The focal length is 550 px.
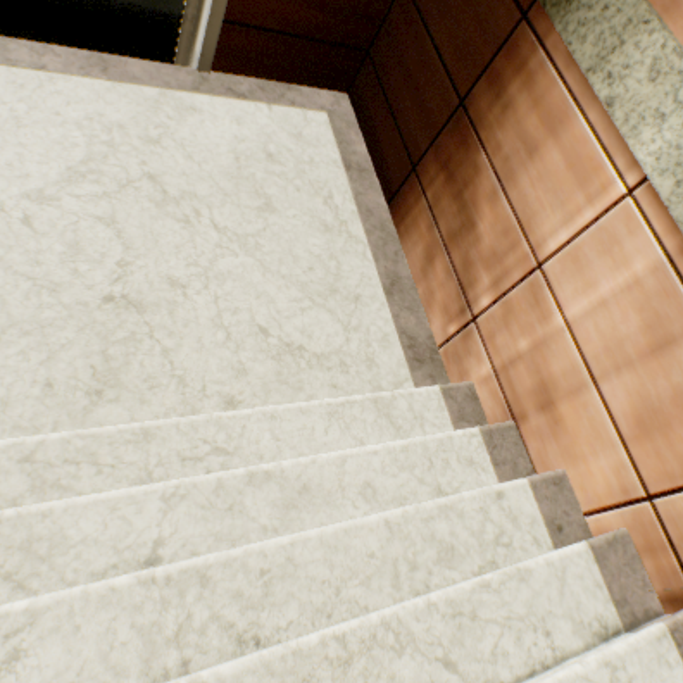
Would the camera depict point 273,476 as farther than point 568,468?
No

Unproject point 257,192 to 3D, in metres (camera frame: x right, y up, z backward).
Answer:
(-0.47, 0.85, -3.08)

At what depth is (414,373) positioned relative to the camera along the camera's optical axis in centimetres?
295

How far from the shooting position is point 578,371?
2269 mm

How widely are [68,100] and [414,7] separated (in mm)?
1988

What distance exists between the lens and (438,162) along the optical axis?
2.96 meters

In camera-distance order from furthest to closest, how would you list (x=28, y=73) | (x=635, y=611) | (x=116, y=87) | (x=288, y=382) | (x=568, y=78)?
(x=116, y=87), (x=28, y=73), (x=288, y=382), (x=568, y=78), (x=635, y=611)

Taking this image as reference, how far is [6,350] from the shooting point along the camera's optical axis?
221 cm

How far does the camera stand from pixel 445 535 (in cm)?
202

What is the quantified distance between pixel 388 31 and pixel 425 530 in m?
2.90

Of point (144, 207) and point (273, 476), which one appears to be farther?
point (144, 207)

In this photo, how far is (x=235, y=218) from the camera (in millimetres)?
2942

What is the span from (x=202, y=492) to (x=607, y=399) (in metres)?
1.55

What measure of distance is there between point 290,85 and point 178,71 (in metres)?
0.74

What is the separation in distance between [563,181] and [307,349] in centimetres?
139

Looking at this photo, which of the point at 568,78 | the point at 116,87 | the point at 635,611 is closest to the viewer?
the point at 635,611

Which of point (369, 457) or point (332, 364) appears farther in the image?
point (332, 364)

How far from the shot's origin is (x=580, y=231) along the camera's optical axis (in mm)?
2199

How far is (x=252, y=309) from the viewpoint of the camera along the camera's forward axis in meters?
2.74

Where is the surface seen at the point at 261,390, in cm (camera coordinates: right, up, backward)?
(-37, -22, -256)

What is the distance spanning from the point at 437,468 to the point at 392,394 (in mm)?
431

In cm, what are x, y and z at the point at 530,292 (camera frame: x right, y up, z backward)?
(85, 23, -246)

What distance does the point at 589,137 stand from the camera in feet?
6.97
